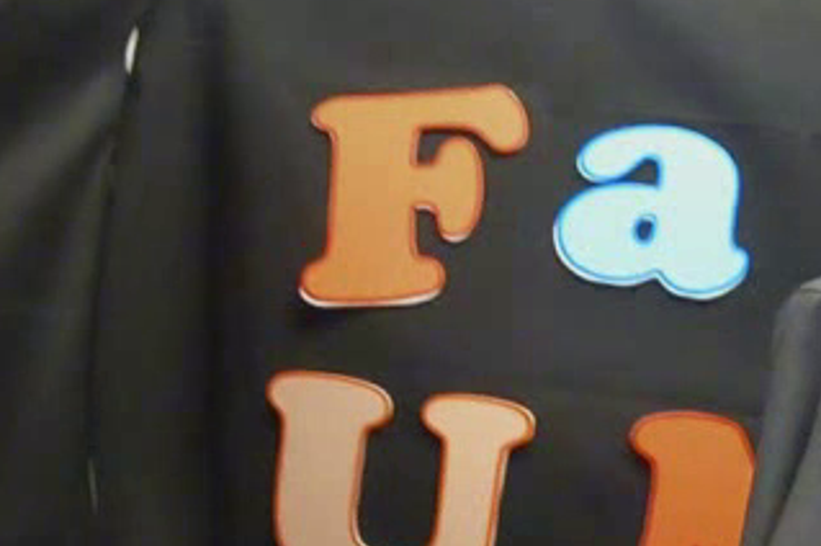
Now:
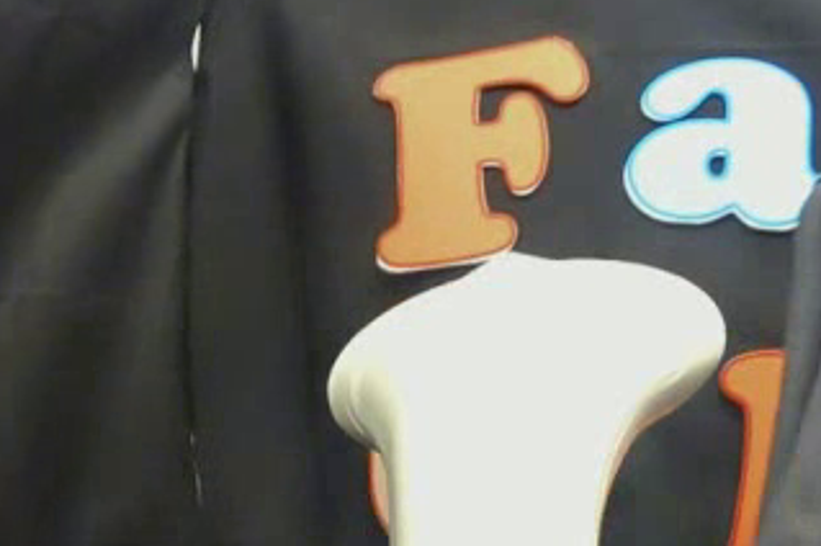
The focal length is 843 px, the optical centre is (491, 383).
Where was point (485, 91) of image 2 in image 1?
[424, 132]
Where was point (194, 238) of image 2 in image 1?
[109, 249]
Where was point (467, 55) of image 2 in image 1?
[410, 94]
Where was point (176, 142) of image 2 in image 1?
[101, 150]
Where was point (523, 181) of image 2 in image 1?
[454, 227]
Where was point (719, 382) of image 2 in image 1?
[628, 439]
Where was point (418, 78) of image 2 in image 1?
[359, 111]
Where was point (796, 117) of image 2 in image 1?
[724, 190]
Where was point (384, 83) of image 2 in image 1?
[324, 113]
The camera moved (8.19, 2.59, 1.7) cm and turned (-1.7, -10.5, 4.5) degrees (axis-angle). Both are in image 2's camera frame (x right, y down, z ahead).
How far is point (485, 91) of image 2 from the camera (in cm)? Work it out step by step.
In image 1: (424, 132)
Lens distortion: too large to triangulate
Depth ~ 105.7 cm
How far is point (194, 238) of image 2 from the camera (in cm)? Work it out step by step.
In image 1: (109, 249)
Lens distortion: too large to triangulate
Depth ~ 115.6 cm
